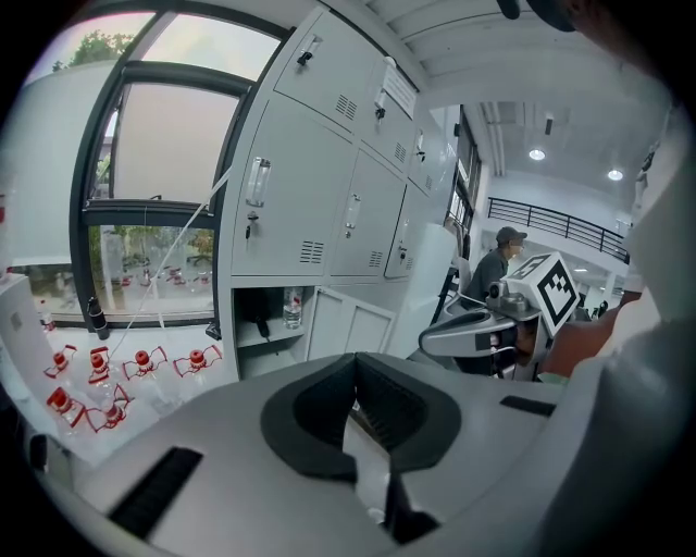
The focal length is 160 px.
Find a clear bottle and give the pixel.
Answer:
(290, 307)

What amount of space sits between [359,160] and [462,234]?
2431 mm

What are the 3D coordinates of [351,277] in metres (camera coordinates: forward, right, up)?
(0.619, 0.005, -0.008)

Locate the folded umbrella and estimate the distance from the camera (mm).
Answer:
(258,309), 656 mm

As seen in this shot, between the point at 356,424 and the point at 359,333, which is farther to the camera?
the point at 356,424

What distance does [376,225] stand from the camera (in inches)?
24.30

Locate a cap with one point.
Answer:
(508, 235)

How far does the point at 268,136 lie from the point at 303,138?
9.3 centimetres

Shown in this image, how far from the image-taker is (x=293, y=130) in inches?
12.28

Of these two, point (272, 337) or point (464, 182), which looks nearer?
point (272, 337)

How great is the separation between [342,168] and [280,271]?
35.2 cm

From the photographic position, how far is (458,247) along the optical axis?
2.141 meters

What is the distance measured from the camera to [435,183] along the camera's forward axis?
0.867 meters

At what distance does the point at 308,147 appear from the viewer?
0.354 meters

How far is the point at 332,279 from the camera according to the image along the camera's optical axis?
1.821 ft

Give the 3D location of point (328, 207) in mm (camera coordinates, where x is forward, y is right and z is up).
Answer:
(458, -63, 202)

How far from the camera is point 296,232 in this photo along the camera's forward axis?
41.9cm

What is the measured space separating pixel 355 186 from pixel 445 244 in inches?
34.06

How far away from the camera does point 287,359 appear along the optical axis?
709 mm

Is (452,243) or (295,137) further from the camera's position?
(452,243)
